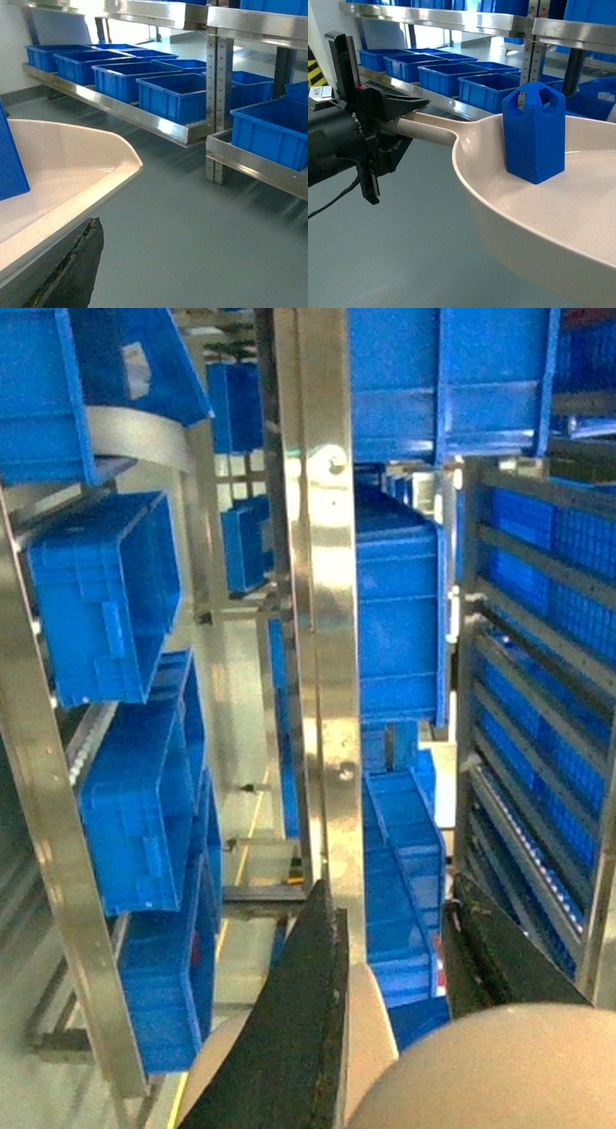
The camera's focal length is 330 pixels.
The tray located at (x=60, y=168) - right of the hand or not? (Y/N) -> N
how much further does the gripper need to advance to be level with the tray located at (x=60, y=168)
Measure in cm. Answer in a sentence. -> For the fingertips to be even with the tray located at (x=60, y=168), the arm must advance 17.7cm.
